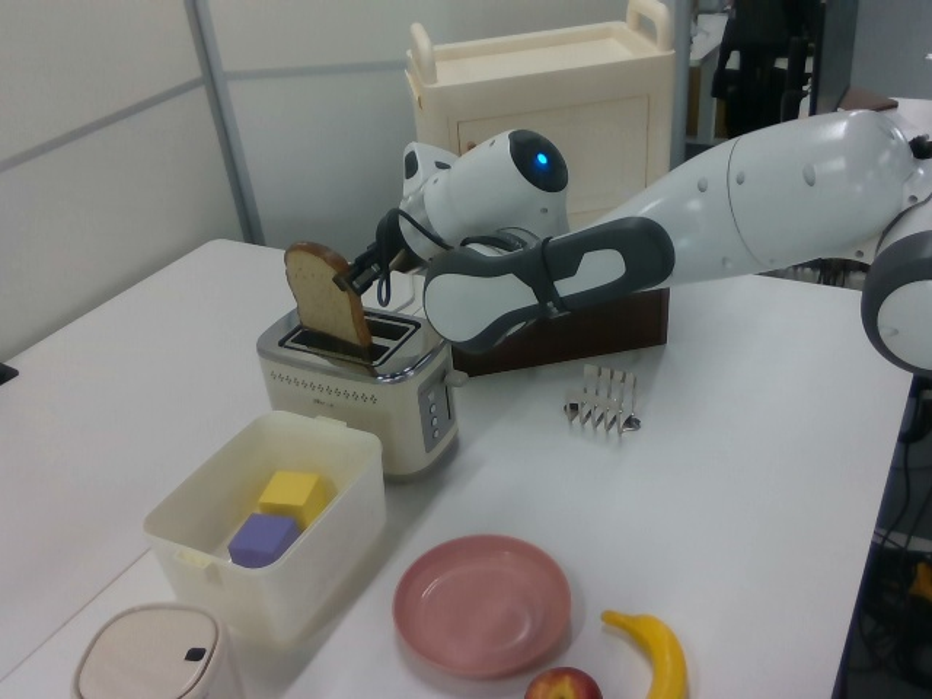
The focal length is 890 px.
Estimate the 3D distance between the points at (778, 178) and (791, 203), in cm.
2.1
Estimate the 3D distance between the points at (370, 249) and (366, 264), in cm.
2.2
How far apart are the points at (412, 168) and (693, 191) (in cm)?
35.4
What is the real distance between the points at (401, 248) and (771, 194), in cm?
42.6
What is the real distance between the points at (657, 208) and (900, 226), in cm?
17.4
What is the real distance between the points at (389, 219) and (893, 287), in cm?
54.2
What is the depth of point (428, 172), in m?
0.934
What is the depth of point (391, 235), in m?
0.961
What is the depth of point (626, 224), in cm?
70.3
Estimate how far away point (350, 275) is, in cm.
99.3
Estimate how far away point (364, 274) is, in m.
0.998
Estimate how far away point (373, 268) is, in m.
1.000
